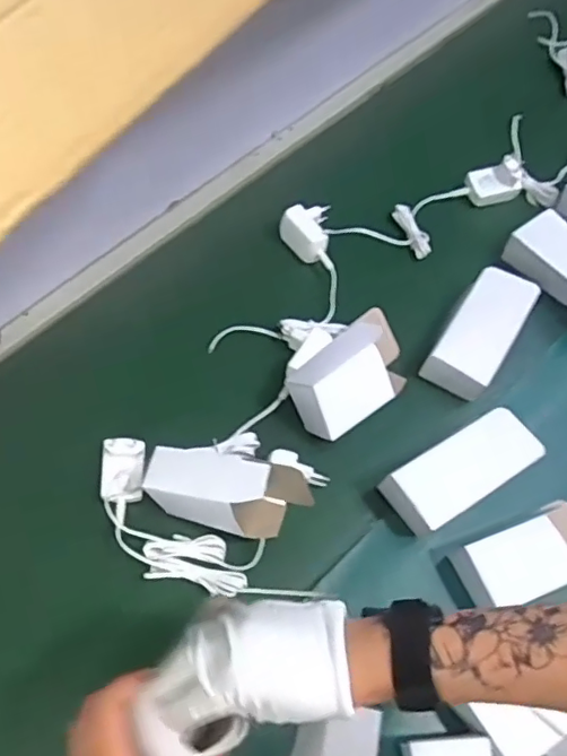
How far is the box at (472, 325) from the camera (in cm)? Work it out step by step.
Edge pixels: (515, 274), (446, 390)
Actual span ≈ 14.4 cm
Span in pixels = sqrt((515 - 446)^2 + (390 - 274)^2) = 135 px
Focal length ≈ 640 px
Depth = focal length * actual span / span in pixels = 640 * 14.4 / 135 = 68.3 cm
